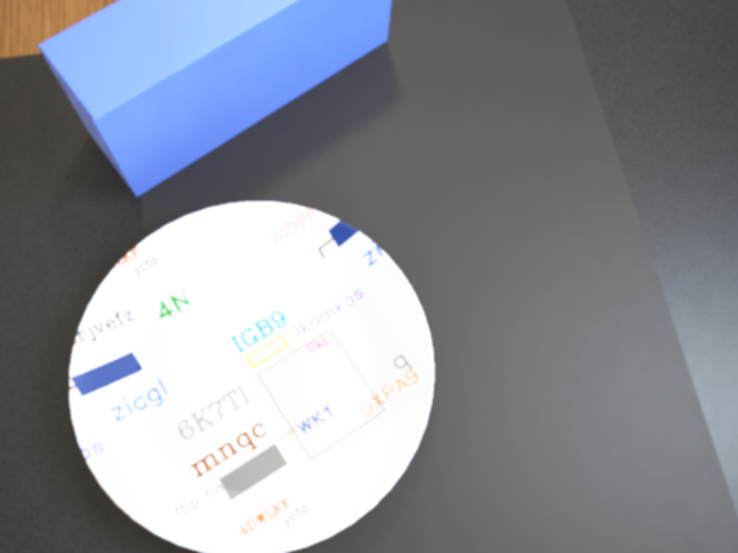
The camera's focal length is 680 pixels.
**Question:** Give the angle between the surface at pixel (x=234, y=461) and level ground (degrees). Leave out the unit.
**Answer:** 0

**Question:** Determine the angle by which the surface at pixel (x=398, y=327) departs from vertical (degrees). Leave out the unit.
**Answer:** 66

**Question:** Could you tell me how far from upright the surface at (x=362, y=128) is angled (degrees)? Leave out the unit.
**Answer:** 90

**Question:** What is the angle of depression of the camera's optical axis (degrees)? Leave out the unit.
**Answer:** 68

